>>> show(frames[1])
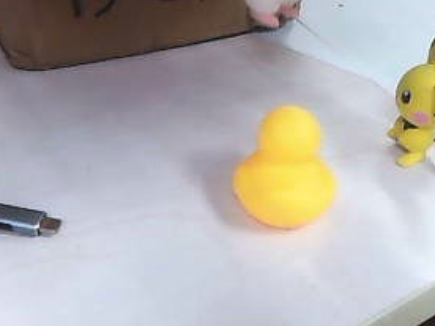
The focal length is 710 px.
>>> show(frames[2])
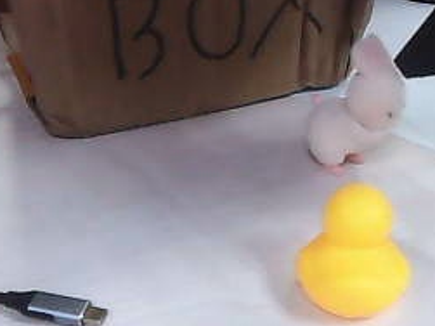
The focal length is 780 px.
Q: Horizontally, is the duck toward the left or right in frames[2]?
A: Right.
